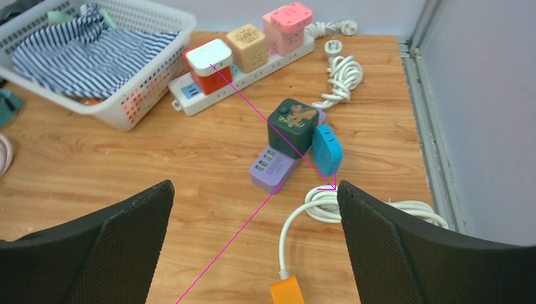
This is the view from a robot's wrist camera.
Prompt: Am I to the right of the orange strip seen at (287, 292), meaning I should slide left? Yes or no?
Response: No

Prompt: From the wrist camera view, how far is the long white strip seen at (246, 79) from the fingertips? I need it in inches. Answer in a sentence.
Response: Distance is 15.7 inches.

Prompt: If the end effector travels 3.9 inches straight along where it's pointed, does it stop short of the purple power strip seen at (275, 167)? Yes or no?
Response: Yes

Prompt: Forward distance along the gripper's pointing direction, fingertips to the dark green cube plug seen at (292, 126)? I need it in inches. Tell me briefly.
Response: 6.9 inches.

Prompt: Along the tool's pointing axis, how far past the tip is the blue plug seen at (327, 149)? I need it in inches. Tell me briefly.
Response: The blue plug seen at (327, 149): 5.7 inches.

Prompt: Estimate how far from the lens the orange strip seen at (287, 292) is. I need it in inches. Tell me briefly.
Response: About 11.4 inches.

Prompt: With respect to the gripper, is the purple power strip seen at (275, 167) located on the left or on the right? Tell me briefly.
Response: Right, that's it.

